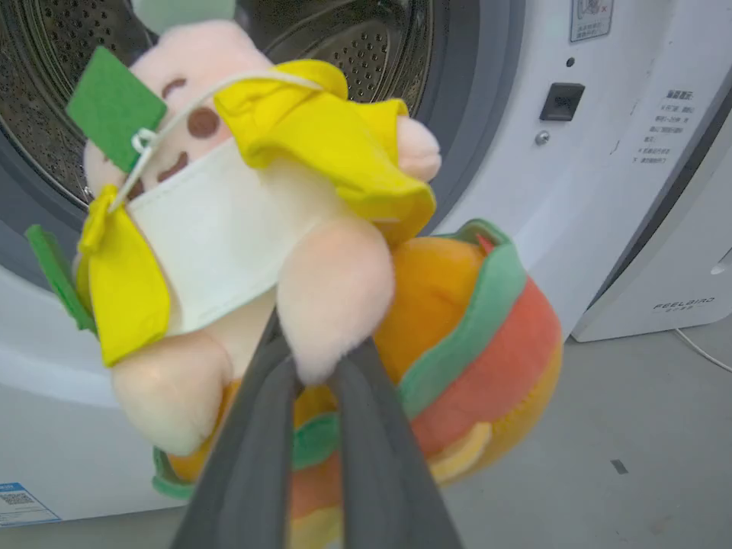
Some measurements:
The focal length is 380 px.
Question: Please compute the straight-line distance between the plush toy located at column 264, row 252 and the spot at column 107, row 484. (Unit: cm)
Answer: 41.0 centimeters.

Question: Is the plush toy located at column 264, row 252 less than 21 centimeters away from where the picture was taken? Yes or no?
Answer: Yes.

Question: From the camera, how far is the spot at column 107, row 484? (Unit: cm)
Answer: 35.1 centimeters.

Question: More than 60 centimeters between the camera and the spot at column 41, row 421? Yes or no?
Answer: No.

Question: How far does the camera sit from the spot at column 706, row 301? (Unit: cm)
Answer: 75.2 centimeters.

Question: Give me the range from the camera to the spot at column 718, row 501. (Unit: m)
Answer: 0.554 meters.

